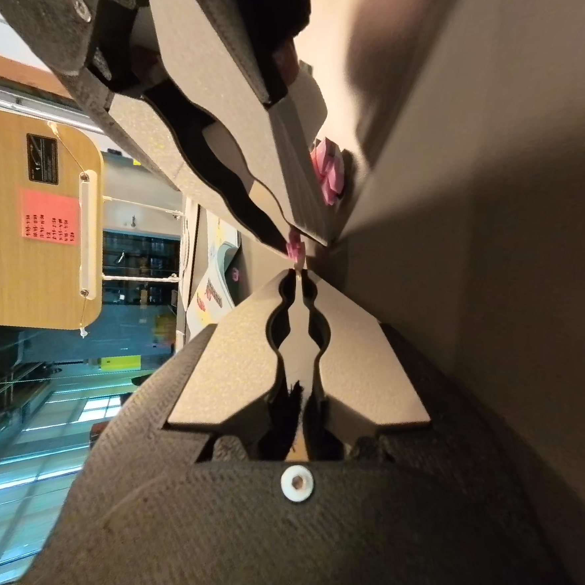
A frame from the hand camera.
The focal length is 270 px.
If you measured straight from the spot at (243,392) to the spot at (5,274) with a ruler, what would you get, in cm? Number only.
61.4

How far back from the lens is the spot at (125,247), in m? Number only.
4.353

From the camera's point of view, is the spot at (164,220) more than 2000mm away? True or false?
True.

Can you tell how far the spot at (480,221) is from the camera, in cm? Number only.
7.7

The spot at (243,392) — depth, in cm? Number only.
7.1

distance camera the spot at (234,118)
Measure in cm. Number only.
9.8

